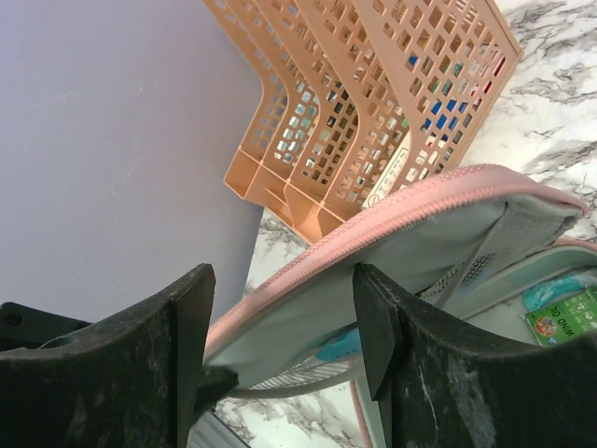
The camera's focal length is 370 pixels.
Which of the green sachet @ (558, 322) and the lid @ (452, 229) is closer to the fingertips of the robot arm? Reply in plain English.
Out of the green sachet @ (558, 322) and the lid @ (452, 229), the TCP is closer to the lid.
